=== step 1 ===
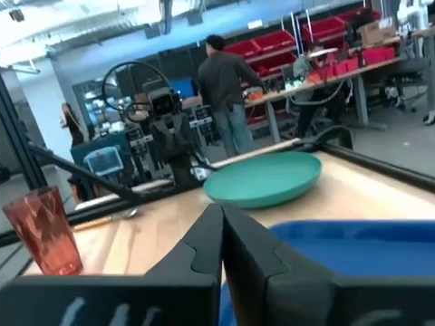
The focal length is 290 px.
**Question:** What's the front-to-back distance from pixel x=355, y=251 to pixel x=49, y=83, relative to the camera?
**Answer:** 13.3 ft farther.

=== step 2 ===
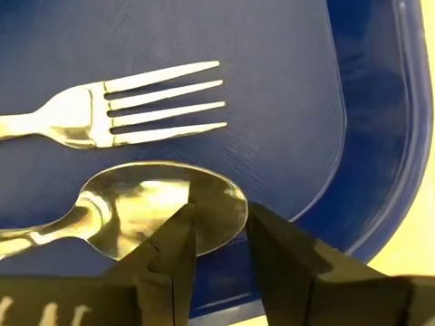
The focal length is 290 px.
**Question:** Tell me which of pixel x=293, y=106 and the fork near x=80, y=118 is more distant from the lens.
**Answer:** It's pixel x=293, y=106.

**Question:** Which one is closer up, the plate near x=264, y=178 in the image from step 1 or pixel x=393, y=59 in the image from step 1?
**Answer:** Should be the plate near x=264, y=178 in the image from step 1.

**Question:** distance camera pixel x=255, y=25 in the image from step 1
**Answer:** About 15.4 ft.

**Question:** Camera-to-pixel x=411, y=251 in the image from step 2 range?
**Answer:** Its depth is about 0.5 ft.

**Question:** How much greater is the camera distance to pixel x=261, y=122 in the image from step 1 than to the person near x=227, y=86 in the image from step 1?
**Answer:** About 3.9 ft.

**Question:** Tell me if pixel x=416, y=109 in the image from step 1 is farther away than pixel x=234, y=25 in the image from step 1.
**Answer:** No

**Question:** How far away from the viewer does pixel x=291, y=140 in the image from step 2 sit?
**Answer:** Its depth is about 0.4 ft.

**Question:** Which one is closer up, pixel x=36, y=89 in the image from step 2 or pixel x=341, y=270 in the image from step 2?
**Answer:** I'd say pixel x=341, y=270 in the image from step 2.

